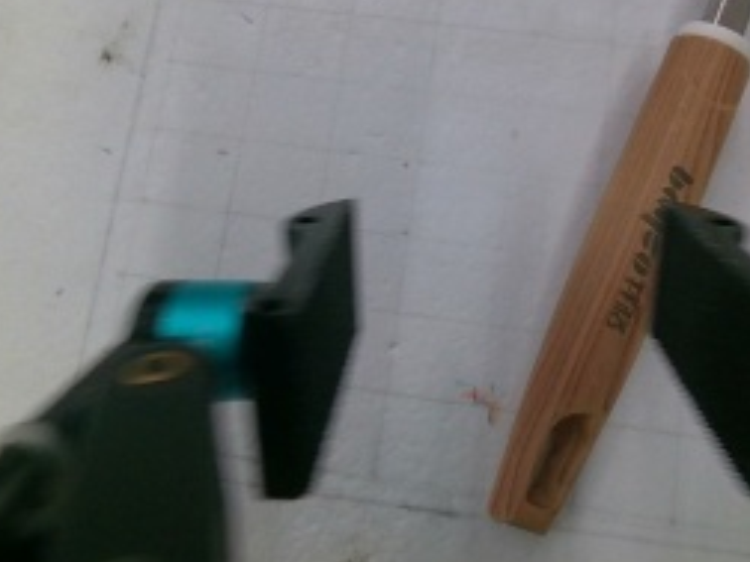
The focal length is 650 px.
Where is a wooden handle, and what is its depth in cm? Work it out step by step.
Position in the image: (674, 147)
Endpoints: (518, 524), (719, 28)
Span in pixels = sqrt((719 - 518)^2 + (524 - 28)^2) = 535 px
Actual span: about 12.3 cm
Depth = focal length * actual span / span in pixels = 650 * 12.3 / 535 = 14.9 cm
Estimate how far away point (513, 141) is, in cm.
17.0
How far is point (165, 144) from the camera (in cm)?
17.2
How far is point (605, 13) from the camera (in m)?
0.175
